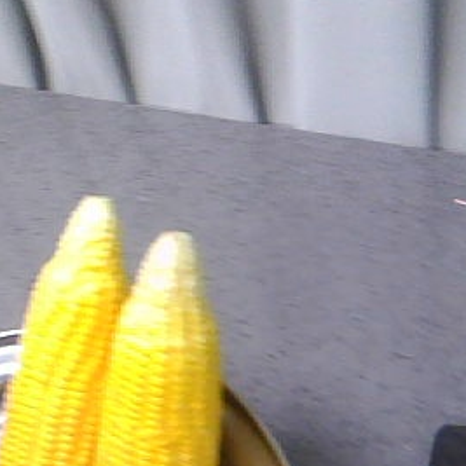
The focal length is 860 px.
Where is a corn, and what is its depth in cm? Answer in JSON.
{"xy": [161, 402], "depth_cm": 30.7}
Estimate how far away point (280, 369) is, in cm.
51.7
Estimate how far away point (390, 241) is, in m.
0.568
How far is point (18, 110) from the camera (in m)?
0.755
